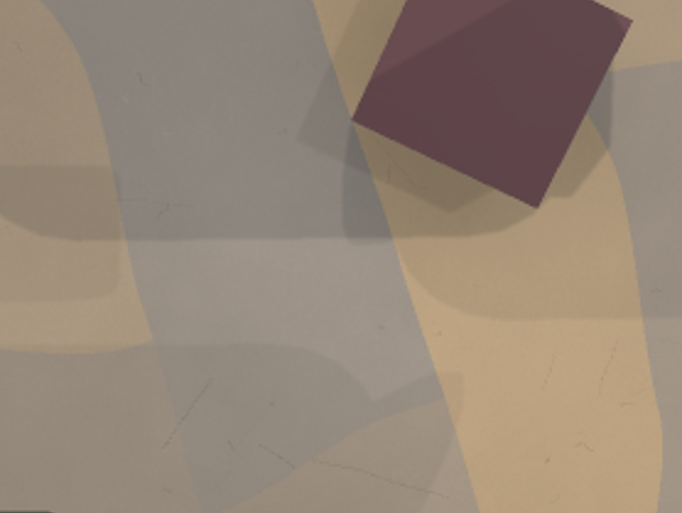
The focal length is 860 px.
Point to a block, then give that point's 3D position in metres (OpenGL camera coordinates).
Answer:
(491,67), at (0.027, 0.034, -0.150)

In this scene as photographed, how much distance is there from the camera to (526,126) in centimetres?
15.2

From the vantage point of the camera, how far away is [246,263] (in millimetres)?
202

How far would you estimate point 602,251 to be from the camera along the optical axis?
0.637ft

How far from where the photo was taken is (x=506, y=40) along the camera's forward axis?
149mm

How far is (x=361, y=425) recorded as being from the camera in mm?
209

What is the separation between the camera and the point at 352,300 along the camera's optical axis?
202 mm

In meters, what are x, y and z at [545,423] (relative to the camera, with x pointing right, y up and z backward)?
(0.049, -0.040, -0.205)

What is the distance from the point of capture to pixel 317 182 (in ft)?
0.64

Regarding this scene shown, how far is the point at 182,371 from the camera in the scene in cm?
20.9
